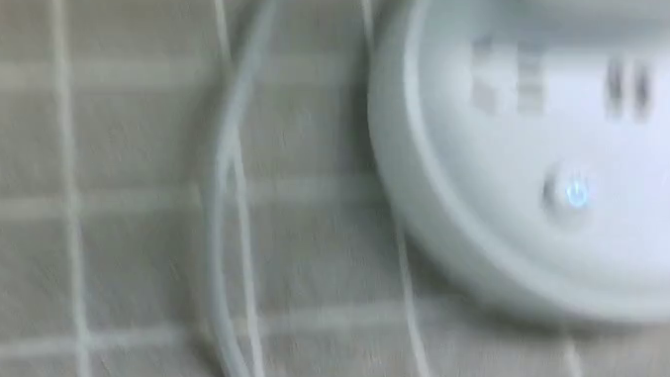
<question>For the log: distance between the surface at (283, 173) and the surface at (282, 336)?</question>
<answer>5cm</answer>
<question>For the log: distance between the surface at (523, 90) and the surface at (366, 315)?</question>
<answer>8cm</answer>
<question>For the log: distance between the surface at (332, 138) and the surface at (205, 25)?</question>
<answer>5cm</answer>
